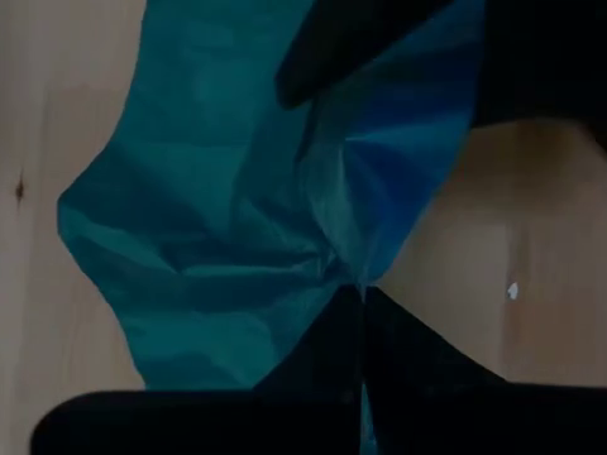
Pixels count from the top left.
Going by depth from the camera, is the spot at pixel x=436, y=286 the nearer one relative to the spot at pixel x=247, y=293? no
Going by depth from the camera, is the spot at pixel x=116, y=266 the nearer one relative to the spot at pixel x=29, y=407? yes
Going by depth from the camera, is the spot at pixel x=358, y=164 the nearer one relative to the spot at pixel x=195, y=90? yes
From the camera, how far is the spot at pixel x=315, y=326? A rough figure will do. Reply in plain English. Relative to the camera, the spot at pixel x=315, y=326 sits at a depth of 0.08 meters.
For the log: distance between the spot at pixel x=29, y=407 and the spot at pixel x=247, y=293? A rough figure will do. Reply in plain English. Going straight from the spot at pixel x=29, y=407 to the spot at pixel x=247, y=293 covers 0.14 meters.
